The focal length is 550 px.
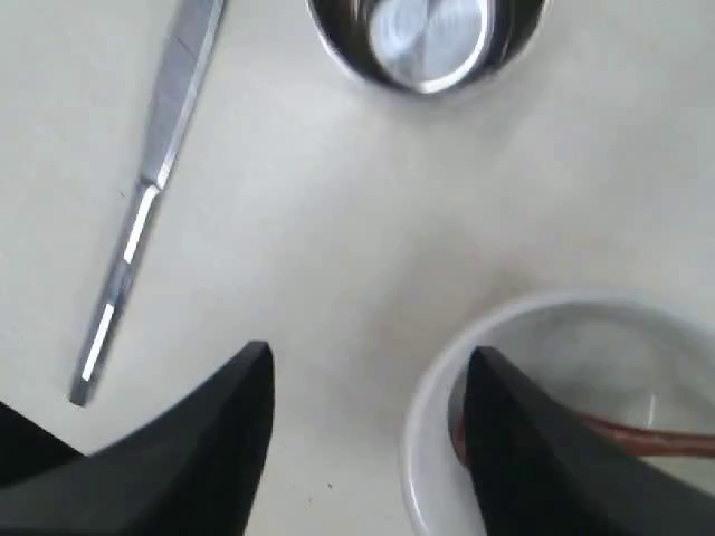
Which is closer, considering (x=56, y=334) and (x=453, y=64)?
(x=453, y=64)

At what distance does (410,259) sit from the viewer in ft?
0.79

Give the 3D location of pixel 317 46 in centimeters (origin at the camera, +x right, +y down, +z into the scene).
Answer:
(-1.6, -8.3, 22.7)

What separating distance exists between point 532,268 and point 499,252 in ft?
0.05

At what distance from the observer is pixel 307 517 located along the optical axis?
0.873ft

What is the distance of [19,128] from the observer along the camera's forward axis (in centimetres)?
24.5

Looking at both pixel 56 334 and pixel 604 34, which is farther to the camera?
pixel 56 334

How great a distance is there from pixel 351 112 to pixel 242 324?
0.351 ft

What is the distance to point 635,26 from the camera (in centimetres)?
21.4

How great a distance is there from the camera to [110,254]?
0.829ft

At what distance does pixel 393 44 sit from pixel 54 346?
0.21 m

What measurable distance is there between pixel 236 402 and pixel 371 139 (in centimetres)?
16.1

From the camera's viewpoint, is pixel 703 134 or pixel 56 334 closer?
pixel 703 134

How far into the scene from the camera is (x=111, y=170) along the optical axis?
24.5 cm

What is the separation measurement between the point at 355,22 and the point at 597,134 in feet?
0.35

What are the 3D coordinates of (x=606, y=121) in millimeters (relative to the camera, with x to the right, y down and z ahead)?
(100, -51, 222)

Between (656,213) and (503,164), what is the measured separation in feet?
0.21

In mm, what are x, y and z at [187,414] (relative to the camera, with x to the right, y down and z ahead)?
(-26, 25, 84)

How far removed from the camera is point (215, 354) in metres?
0.26

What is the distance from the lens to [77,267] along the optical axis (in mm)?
255

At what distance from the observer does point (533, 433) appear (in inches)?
3.21
